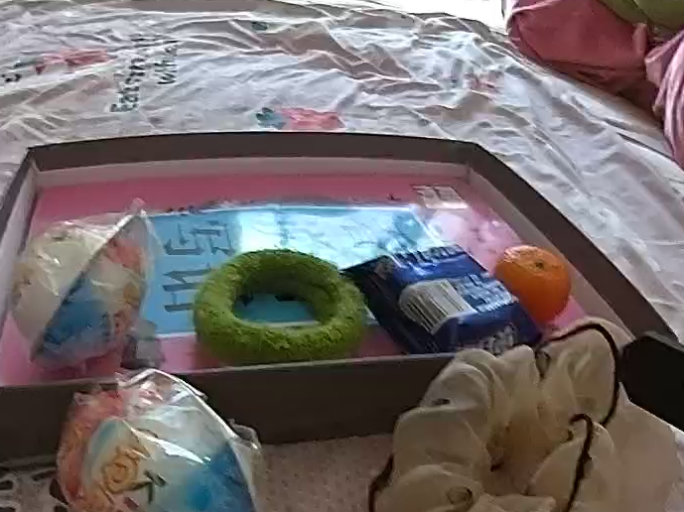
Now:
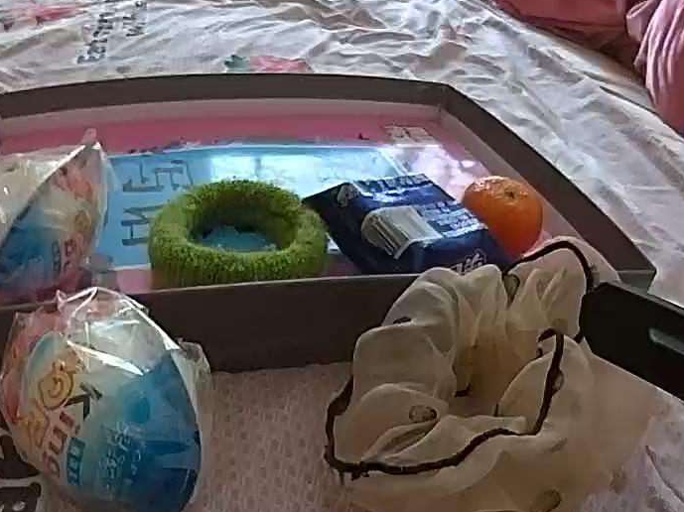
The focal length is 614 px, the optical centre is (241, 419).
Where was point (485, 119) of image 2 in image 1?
[512, 179]
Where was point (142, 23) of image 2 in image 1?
[173, 70]
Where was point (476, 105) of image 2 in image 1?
[502, 164]
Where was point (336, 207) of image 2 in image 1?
[374, 280]
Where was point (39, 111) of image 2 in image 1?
[76, 164]
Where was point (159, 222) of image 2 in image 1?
[204, 294]
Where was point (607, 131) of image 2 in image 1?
[628, 184]
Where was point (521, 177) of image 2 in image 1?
[549, 242]
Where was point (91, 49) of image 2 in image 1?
[124, 97]
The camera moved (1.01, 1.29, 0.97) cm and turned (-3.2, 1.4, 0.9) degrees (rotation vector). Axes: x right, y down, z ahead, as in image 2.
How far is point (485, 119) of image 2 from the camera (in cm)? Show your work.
Same point in image 1: (512, 179)
Lens distortion: too large to triangulate
Depth: about 32.8 cm
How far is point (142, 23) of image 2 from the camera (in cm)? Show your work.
Same point in image 1: (173, 70)
Lens distortion: too large to triangulate
Depth: about 48.7 cm
